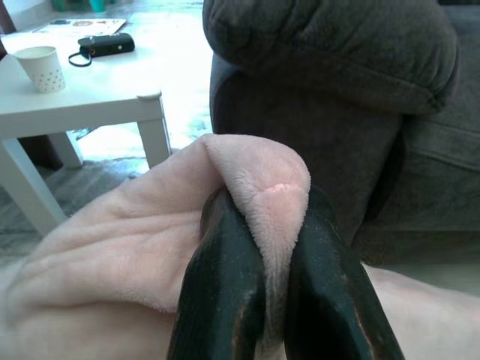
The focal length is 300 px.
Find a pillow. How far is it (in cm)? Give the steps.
Pixel: (385, 55)
Edges: (221, 56), (457, 56)
Apparent size = 457 - 221 = 236 px
Real size: about 21.4 cm
Distance = focal length * real size / apparent size = 300 * 21.4 / 236 = 27.2 cm
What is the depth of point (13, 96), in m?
0.523
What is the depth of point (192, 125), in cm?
106.3
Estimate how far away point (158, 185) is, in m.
0.113
